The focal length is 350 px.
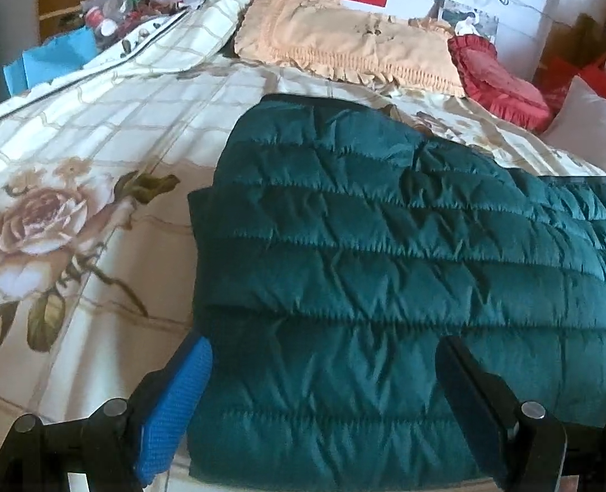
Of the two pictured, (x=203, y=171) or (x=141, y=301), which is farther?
(x=203, y=171)

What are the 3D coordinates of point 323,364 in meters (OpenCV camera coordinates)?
(0.009, 0.053, 0.147)

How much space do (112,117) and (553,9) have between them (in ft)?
4.821

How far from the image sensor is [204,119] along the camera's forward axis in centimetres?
45.1

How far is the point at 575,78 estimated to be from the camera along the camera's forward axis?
2.643 feet

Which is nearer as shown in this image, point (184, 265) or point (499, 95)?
point (184, 265)

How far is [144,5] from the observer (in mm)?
797

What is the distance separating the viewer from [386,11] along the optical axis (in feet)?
3.246

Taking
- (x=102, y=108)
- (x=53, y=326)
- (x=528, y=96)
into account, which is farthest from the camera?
(x=528, y=96)

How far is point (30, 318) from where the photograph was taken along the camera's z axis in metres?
0.205

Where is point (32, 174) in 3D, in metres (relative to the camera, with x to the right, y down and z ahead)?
(-0.345, -0.093, 0.331)

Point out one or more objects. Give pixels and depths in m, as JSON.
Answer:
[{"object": "dark green quilted jacket", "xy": [412, 280], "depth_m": 0.166}, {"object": "cream floral cover", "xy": [48, 236], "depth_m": 0.267}]

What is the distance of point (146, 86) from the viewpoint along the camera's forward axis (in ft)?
1.787

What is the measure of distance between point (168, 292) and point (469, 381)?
0.220m

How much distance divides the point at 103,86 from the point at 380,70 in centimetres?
68.2

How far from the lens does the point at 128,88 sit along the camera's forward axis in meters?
0.537

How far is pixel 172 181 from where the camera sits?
33.7 centimetres

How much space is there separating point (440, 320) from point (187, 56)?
0.855m
